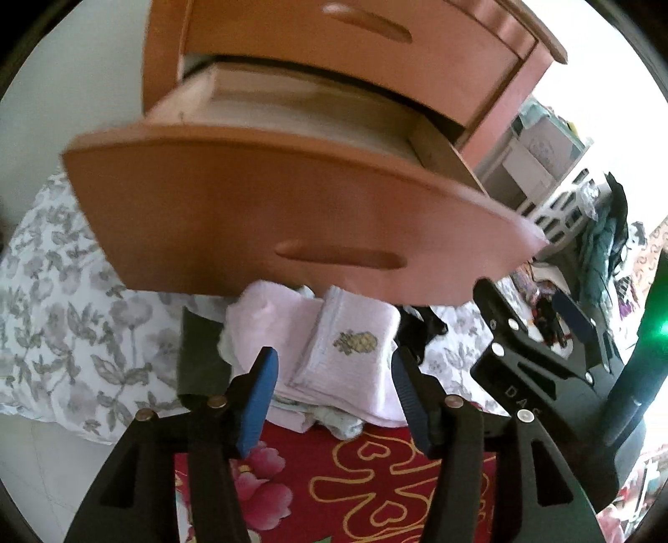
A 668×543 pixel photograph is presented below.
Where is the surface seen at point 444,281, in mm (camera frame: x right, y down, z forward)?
(106, -5, 228)

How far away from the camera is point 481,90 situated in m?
0.211

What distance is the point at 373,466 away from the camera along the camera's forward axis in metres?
0.124

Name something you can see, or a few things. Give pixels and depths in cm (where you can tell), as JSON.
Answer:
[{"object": "floor-level flowered sheet", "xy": [63, 326]}, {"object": "red patterned cloth", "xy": [355, 480], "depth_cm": 11.5}]

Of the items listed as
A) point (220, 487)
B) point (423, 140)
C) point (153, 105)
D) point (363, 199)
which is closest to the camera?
point (220, 487)

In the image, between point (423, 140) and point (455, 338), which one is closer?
point (423, 140)

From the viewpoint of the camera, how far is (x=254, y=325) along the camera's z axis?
15.1 centimetres

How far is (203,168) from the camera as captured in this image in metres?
0.099

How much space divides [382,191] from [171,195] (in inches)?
4.39

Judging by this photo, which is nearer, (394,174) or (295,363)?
(394,174)

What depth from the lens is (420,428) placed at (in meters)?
0.074

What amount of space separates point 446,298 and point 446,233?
4.77 inches

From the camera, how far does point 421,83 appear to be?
0.216 m

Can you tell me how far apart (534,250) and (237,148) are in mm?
260

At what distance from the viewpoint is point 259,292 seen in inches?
6.54

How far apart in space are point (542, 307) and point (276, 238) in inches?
31.04

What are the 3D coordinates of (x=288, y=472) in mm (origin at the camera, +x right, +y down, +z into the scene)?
(-25, 105, 115)

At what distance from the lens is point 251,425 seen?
0.241 ft
